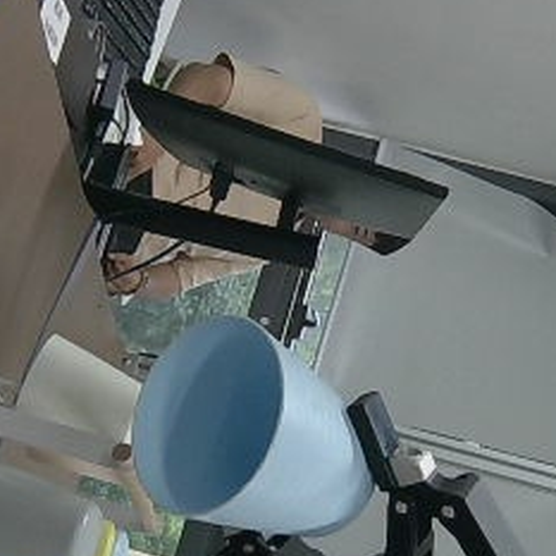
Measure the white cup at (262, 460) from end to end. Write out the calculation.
Real span ≈ 10.4 cm
Opposite edges: (154, 367), (339, 526)
Apparent span = √((339 - 154)² + (526 - 367)²) = 244 px
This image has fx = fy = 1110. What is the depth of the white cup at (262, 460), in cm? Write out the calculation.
Depth = focal length × real span / apparent span = 1110 × 10.4 / 244 = 47.3 cm
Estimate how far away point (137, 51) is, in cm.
146.7
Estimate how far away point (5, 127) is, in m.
0.846
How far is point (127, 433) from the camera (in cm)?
79.0
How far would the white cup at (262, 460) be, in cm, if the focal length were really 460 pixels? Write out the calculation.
Depth = focal length × real span / apparent span = 460 × 10.4 / 244 = 19.6 cm
